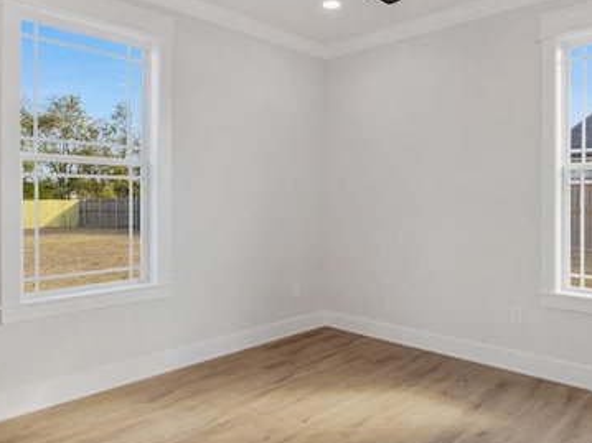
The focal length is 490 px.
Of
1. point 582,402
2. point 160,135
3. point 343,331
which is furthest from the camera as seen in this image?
point 343,331

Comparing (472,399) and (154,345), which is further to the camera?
(154,345)

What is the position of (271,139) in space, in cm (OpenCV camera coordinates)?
(-22, -76, 447)

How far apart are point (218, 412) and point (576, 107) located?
10.5 feet

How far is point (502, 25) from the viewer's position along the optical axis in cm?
358

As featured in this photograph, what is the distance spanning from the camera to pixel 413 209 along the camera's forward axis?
425 cm

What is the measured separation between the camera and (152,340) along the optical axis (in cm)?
371

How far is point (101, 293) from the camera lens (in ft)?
11.3

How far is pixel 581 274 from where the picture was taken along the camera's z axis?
3.41 metres

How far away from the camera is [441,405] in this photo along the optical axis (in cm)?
308

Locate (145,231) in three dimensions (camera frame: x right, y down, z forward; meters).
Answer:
(-1.13, 0.07, 3.75)

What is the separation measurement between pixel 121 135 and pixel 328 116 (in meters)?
2.12

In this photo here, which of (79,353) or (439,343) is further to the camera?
(439,343)

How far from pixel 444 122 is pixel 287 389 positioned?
2438 millimetres

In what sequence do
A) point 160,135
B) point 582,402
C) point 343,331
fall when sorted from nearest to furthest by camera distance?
1. point 582,402
2. point 160,135
3. point 343,331

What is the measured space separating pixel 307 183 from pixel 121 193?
1.84 meters

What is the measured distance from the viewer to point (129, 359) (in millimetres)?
3580

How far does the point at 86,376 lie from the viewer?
11.0 feet

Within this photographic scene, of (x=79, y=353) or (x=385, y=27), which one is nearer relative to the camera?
(x=79, y=353)

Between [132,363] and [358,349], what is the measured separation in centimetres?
182

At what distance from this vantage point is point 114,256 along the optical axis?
3.62 m

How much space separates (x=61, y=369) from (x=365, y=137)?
3082 mm

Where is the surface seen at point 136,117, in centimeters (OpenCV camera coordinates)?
(-118, -78, 366)
